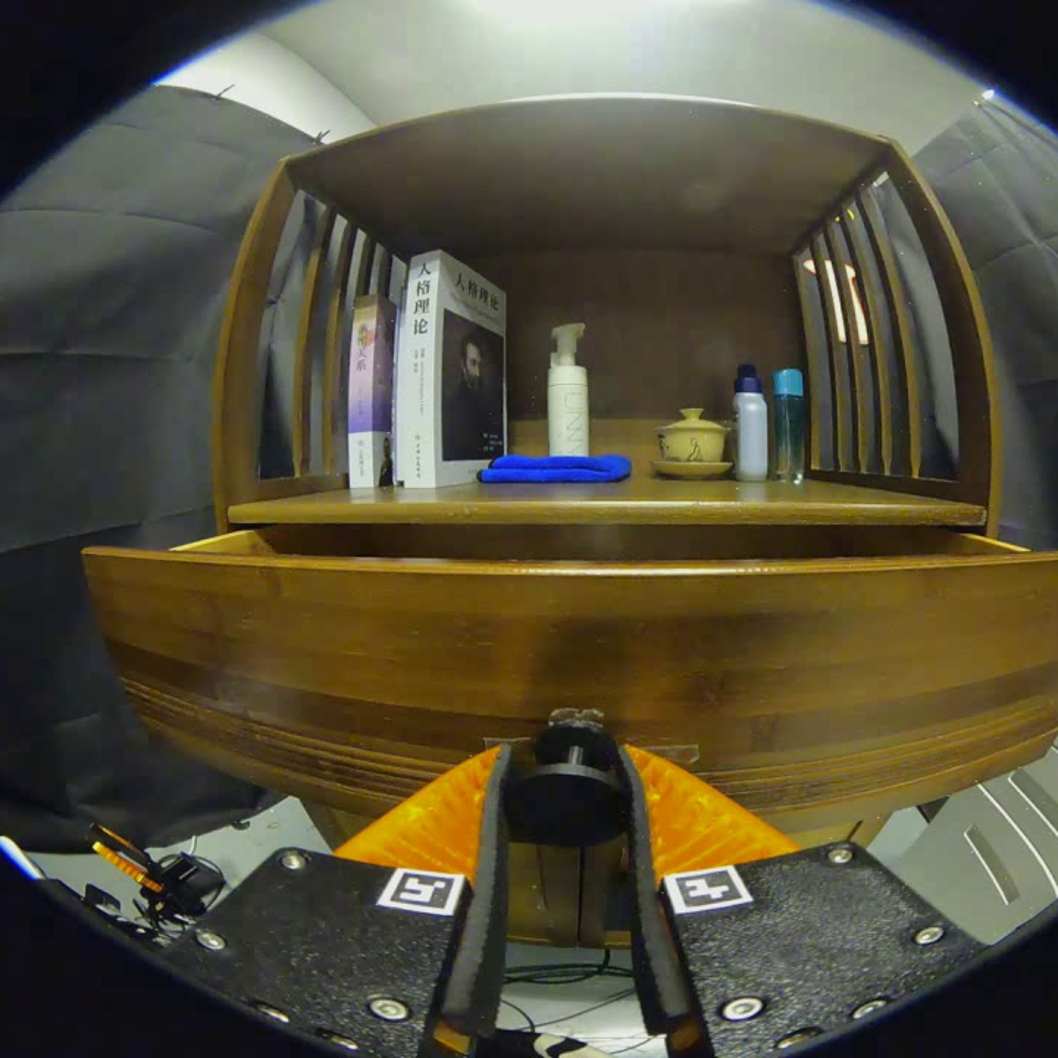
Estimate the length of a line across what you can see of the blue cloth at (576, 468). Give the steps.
Real size ≈ 14.5 cm
Endpoints: (484, 470), (629, 467)
Size in the image = √((629 - 484)² + (470 - 467)²) = 145 px
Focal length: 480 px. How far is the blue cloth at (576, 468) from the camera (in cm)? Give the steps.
Distance from the camera = focal length × real size / size in the image = 480 × 14.5 / 145 = 48.0 cm
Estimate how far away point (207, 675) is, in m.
0.19
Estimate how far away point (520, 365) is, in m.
0.60
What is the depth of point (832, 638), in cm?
15.3
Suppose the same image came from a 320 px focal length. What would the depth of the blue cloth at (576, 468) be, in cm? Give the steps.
Distance from the camera = focal length × real size / size in the image = 320 × 14.5 / 145 = 32.0 cm
